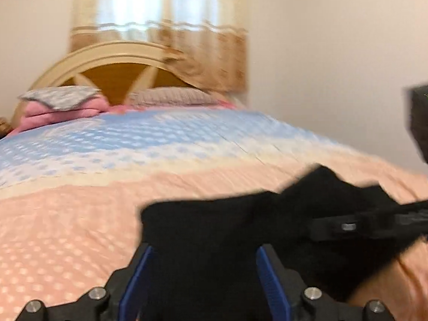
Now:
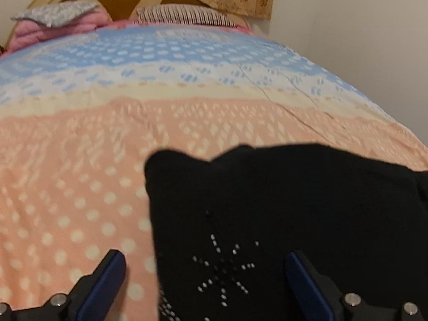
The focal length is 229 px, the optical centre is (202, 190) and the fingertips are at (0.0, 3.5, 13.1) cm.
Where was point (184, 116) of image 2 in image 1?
[212, 183]
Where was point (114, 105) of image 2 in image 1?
[157, 178]
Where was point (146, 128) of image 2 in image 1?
[191, 192]
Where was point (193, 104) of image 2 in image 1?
[214, 174]
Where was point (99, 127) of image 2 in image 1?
[154, 193]
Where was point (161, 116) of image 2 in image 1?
[197, 183]
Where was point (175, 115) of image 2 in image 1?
[206, 182]
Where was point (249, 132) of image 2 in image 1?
[258, 186]
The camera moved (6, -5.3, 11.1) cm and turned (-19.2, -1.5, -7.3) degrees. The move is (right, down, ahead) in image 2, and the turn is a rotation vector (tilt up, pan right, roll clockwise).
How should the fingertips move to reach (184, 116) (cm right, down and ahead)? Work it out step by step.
Same point in image 1: (212, 183)
Lens distortion: small
Without the rotation = (212, 183) rotated by (19.2, 1.5, 7.3) degrees = (225, 104)
Shift in x = 225 − 184 = 41 px
Pixels from centre = 225 − 202 = 23 px
Depth = (focal length × move right − pixels from centre × move ahead) ÷ shift = (229 × 6 − 23 × 11.1) ÷ 41 = (1374 − 255.3) ÷ 41 = 1118.7 ÷ 41 = 27.3 cm
Right of the camera ≈ -2.3 cm
Down from the camera ≈ -9.2 cm
Offset = (right, down, depth) − fingertips = (-2.3, -9.2, 27.3) − (0.0, 3.5, 13.1) = (-2.3, -12.7, 14.2) cm
Between the fingers? no
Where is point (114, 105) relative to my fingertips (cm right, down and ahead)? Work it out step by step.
Same point in image 1: (157, 178)
Lens distortion: too large to triangulate
Depth ≈ 28.7 cm
Right of the camera ≈ -12.3 cm
Down from the camera ≈ -11.9 cm
Offset = (right, down, depth) − fingertips = (-12.3, -11.9, 28.7) − (0.0, 3.5, 13.1) = (-12.3, -15.4, 15.6) cm
Between the fingers? no
